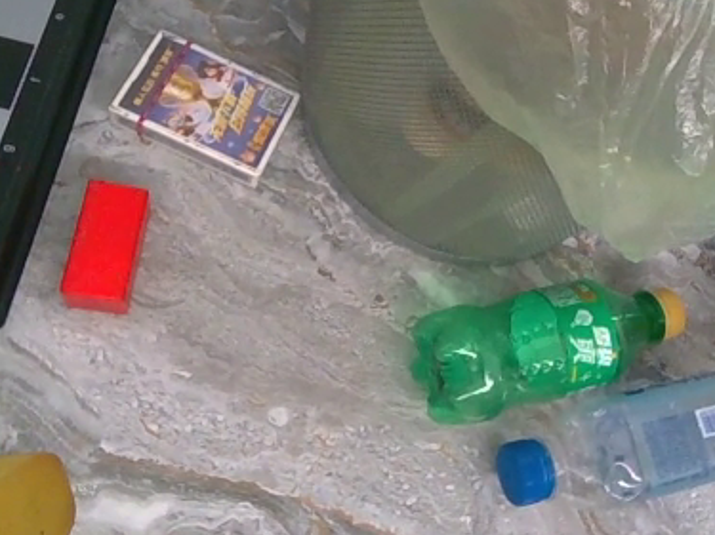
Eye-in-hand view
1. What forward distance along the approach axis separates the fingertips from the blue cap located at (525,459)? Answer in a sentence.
Looking down the gripper's axis, the fingertips are behind the blue cap located at (525,459) by 22 cm.
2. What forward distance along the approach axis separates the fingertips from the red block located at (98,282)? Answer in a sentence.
Looking down the gripper's axis, the fingertips are behind the red block located at (98,282) by 24 cm.
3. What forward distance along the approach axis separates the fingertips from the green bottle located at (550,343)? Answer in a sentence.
Looking down the gripper's axis, the fingertips are behind the green bottle located at (550,343) by 25 cm.
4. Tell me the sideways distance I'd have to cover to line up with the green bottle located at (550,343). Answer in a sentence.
Taken left-right from the claw, the green bottle located at (550,343) is located 6 cm to the right.
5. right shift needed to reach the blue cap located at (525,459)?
yes
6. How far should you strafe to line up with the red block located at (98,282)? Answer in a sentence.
Centering the tool tip on the red block located at (98,282) calls for a sideways translation of 16 cm to the left.
